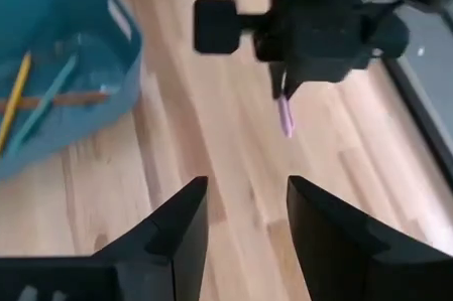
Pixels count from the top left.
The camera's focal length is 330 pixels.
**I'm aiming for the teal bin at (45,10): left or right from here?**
left

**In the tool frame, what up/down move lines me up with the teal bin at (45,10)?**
5.7 cm up

